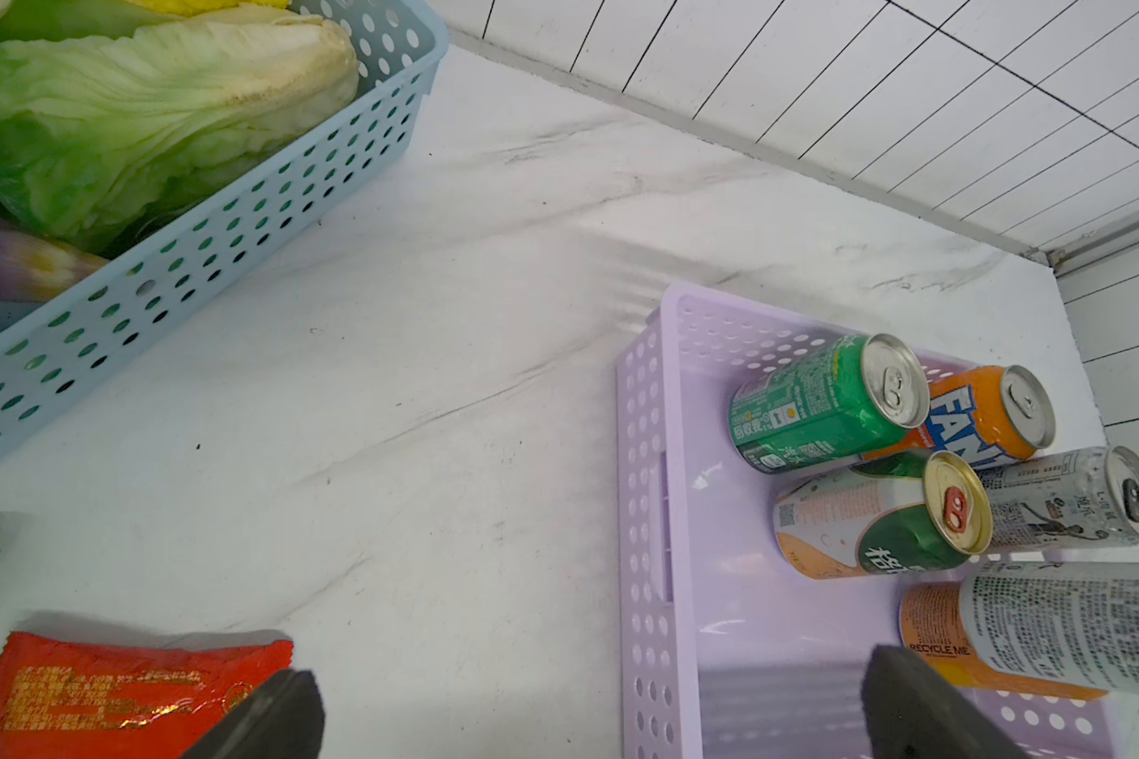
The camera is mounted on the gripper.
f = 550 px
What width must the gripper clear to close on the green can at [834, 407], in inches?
2.4
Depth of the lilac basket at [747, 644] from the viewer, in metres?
0.352
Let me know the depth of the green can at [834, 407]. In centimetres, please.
31.0
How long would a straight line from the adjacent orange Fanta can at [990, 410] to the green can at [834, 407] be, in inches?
5.0
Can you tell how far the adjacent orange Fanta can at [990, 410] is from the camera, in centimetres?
35.0
